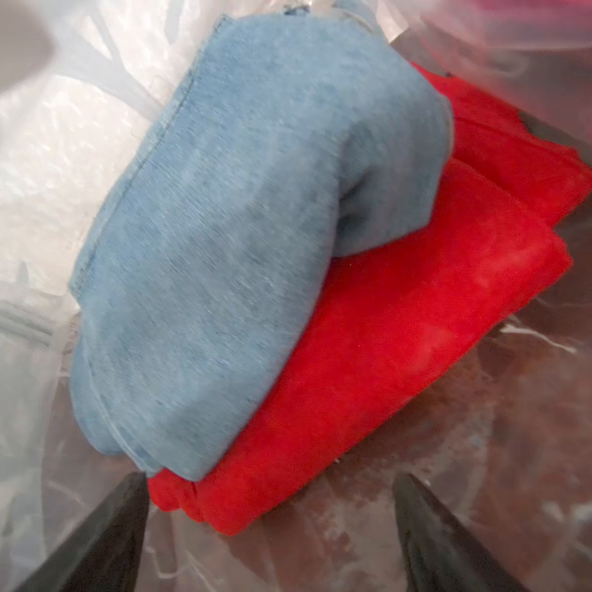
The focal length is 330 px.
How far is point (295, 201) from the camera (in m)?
0.12
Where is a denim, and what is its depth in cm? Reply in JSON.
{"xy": [285, 169], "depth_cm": 12.7}
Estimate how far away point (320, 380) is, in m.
0.15
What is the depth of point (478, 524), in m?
0.13
